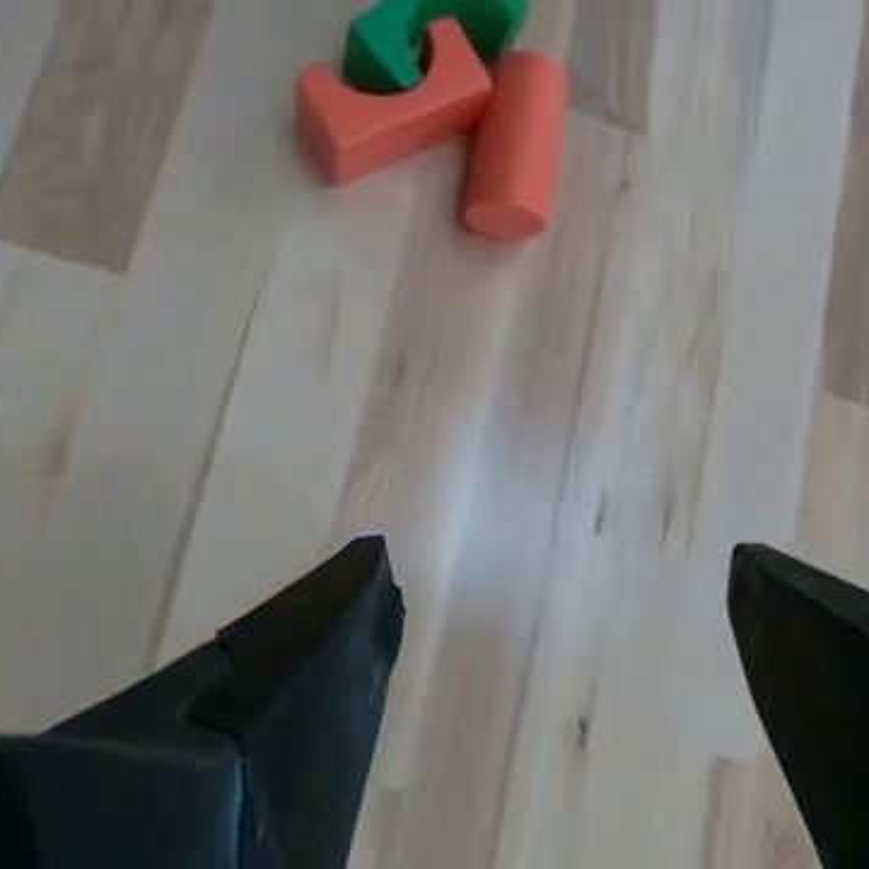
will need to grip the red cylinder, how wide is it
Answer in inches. Approx. 1.3 inches
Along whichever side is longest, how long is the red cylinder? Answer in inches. Approx. 2.6 inches
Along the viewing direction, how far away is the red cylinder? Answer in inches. Approx. 10.7 inches
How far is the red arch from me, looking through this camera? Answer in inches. Approx. 10.3 inches
